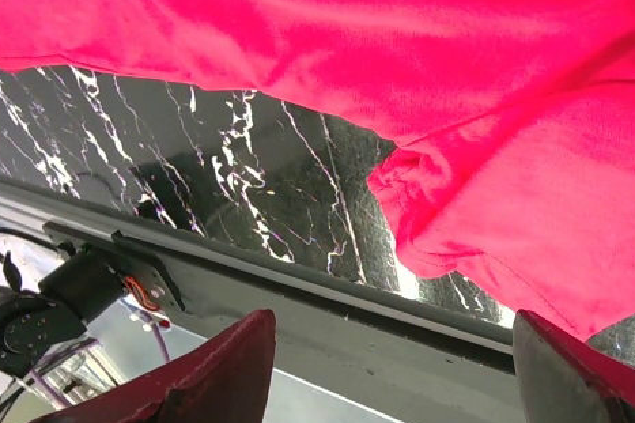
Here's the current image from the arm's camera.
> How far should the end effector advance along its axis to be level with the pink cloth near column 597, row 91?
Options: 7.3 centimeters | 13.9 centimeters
7.3 centimeters
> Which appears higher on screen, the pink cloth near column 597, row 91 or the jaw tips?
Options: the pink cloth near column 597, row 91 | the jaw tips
the pink cloth near column 597, row 91
